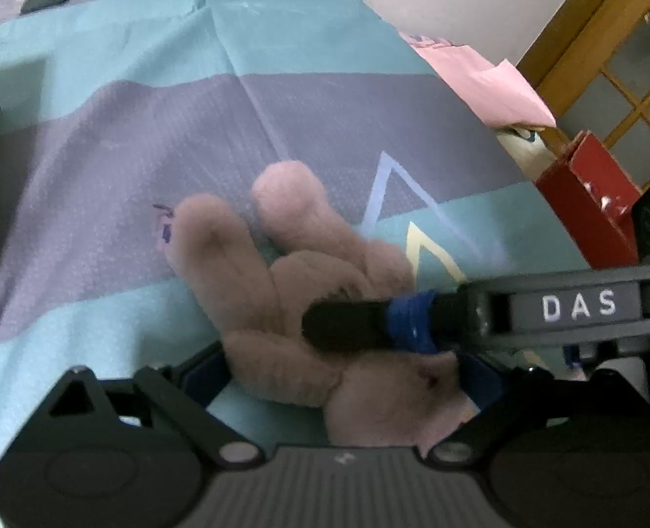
Q: Give me the range from the camera to the spot at pixel column 443, row 315.
A) 29.1 cm B) 51.1 cm C) 9.5 cm D) 16.6 cm
A: C
Q: How far is the spot at pixel column 602, row 179 from me, looking through this camera?
A) 438.4 cm B) 214.3 cm C) 104.8 cm D) 51.2 cm
A: D
Q: What's the z-distance of the spot at pixel column 290, row 236 from the camera?
A) 17.6 cm B) 8.2 cm C) 3.8 cm D) 1.8 cm
A: A
Q: Estimate how far from the lens the spot at pixel column 481, row 86 is.
A) 98.1 cm B) 59.0 cm C) 21.3 cm D) 35.5 cm
A: B
Q: Work out how far the spot at pixel column 218, row 238 is from the spot at pixel column 481, row 86.
A) 64.7 cm B) 38.9 cm C) 178.7 cm D) 107.5 cm
A: A
Q: Given 20 cm, is the spot at pixel column 236, row 261 nearer the camera than that?
A) Yes B) No
A: A
Q: Which one is more in the foreground, the spot at pixel column 218, row 238 or the spot at pixel column 496, row 378?
A) the spot at pixel column 496, row 378 B) the spot at pixel column 218, row 238
A: A
